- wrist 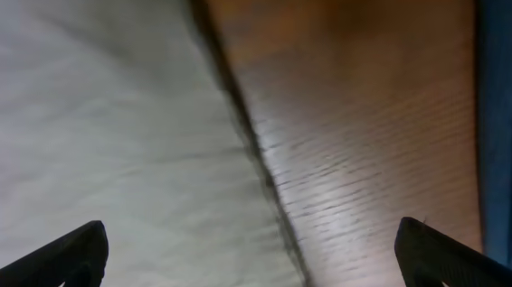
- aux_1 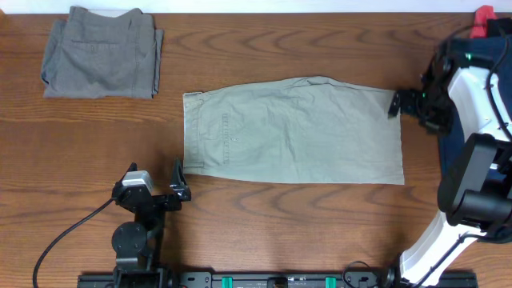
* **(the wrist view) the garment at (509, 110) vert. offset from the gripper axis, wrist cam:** Up by 0.029 metres
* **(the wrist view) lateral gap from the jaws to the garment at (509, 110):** Right by 0.112 metres
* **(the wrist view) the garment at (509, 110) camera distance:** 0.125 metres
